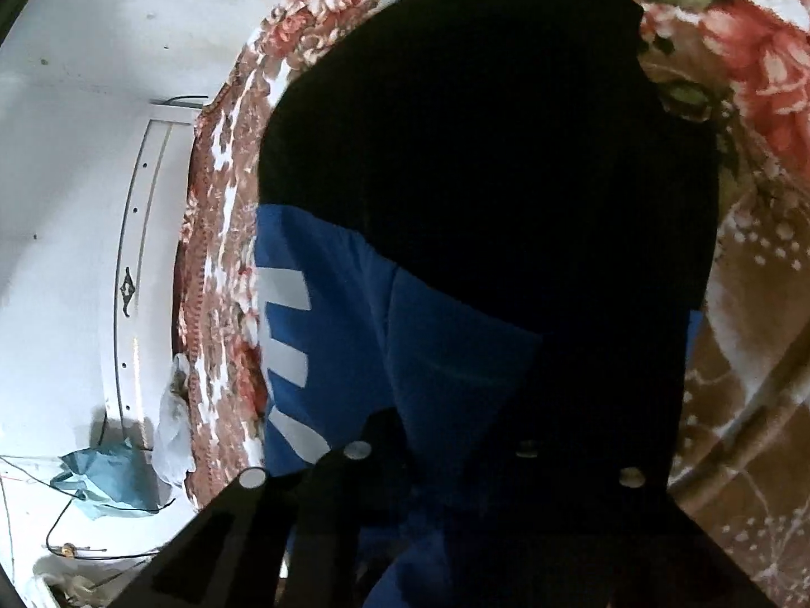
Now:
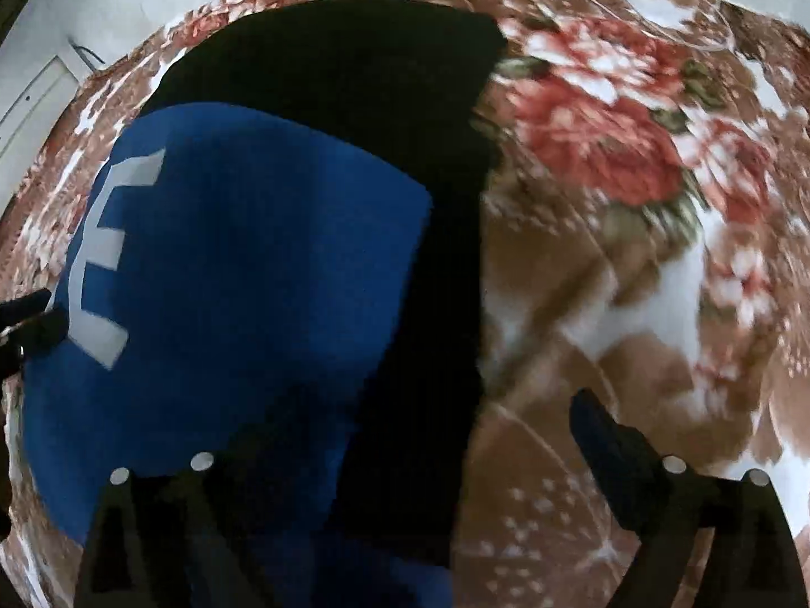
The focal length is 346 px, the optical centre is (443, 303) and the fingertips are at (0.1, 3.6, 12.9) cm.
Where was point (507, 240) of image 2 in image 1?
[753, 278]
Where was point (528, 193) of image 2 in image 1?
[769, 208]
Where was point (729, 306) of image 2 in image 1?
out of view
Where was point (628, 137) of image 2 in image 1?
out of view
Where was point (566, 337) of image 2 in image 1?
[794, 401]
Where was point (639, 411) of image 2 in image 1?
out of view
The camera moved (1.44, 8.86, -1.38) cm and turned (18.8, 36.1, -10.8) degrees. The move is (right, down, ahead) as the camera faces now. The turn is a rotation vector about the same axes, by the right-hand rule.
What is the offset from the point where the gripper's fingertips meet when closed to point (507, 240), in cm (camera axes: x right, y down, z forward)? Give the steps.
In image 1: (753, 278)
Lens distortion: significant, but it mostly cancels in the depth
Without the rotation = (753, 278) rotated by (-18.8, -36.1, 10.8) degrees = (473, 417)
Disparity in y = 417 - 240 = 177 px
Pixels from centre = 417 - 303 = 114 px
Depth = (focal length * move down - pixels from centre * move ahead) / disparity = (346 * 8.86 - 114 * (-1.38)) / 177 = (3065.56 - (-157.32)) / 177 = 3222.88 / 177 = 18.2 cm
Right of the camera = (x - centre x) * depth / focal length = (507 - 443) * 18.2 / 346 = 3.4 cm
Down from the camera = (y - centre y) * depth / focal length = (240 - 303) * 18.2 / 346 = -3.3 cm
Offset = (right, down, depth) - fingertips = (3.4, -3.3, 18.2) - (0.1, 3.6, 12.9) = (3.3, -6.9, 5.3) cm
If I closed now, would that point be between the fingertips? no
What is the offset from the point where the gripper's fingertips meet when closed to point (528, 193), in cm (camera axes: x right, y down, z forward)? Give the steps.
In image 1: (769, 208)
Lens distortion: significant, but it mostly cancels in the depth
Without the rotation = (769, 208) rotated by (-18.8, -36.1, 10.8) degrees = (484, 364)
Disparity in y = 364 - 193 = 171 px
Pixels from centre = 364 - 303 = 61 px
Depth = (focal length * move down - pixels from centre * move ahead) / disparity = (346 * 8.86 - 61 * (-1.38)) / 171 = (3065.56 - (-84.18)) / 171 = 3149.74 / 171 = 18.4 cm
Right of the camera ≈ 4.8 cm
Down from the camera ≈ -6.2 cm
Offset = (right, down, depth) - fingertips = (4.8, -6.2, 18.4) - (0.1, 3.6, 12.9) = (4.7, -9.8, 5.5) cm
If I closed now, would that point be between the fingertips? no
